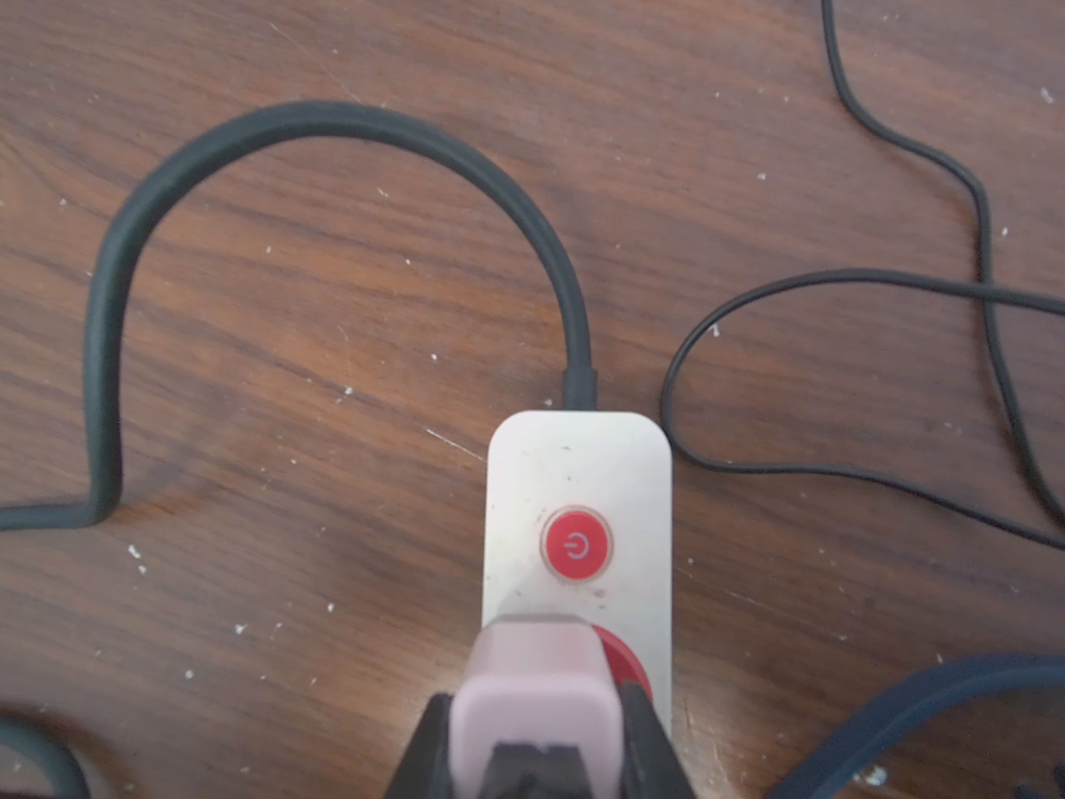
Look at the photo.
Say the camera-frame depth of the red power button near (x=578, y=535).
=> Roughly 10.0 centimetres
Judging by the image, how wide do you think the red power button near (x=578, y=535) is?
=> Roughly 1.3 centimetres
